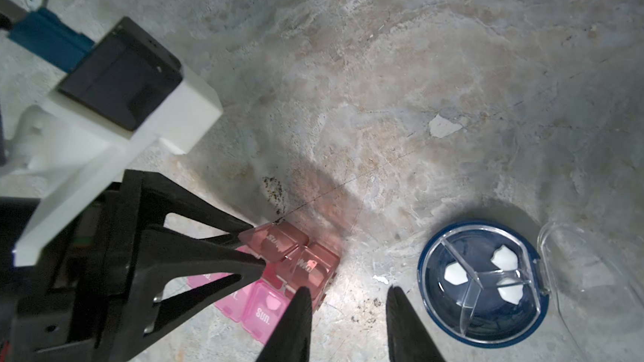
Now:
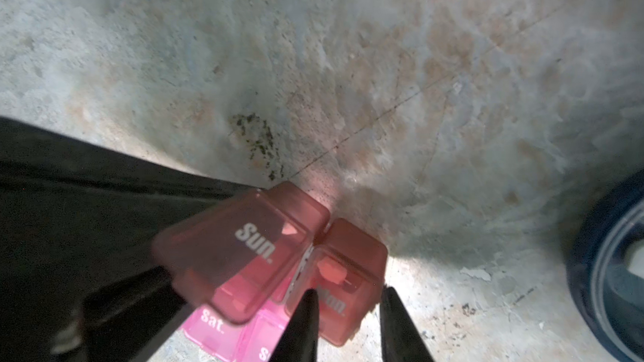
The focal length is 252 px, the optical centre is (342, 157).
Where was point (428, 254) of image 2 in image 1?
[357, 265]
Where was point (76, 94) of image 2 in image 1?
[176, 152]
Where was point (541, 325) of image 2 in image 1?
hidden
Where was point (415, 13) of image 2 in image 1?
[355, 143]
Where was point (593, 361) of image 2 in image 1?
[444, 341]
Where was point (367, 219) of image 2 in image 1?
[326, 241]
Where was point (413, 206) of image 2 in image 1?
[350, 236]
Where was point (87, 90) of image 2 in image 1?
[183, 151]
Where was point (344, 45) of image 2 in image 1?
[322, 151]
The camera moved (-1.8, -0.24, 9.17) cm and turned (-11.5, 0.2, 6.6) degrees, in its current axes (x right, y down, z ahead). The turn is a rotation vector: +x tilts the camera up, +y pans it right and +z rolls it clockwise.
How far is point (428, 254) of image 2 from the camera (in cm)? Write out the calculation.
In image 1: (357, 265)
Lens distortion: small, but non-square pixels can throw off triangulation
Depth by eye ≈ 10.0 cm
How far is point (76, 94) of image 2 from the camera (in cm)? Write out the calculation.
In image 1: (176, 152)
Lens distortion: small
With the camera's turn undone = (176, 152) rotated by (11.5, -0.2, -6.6) degrees = (170, 120)
Parallax in x = 170 - 76 = 94 px
Pixels from centre = 170 - 342 = -172 px
Depth = (focal length × move right - pixels from centre × move ahead) / parallax = (252 × (-1.8) - (-172) × 9.17) / 94 = (-453.6 - (-1577.24)) / 94 = 1123.64 / 94 = 12.0 cm
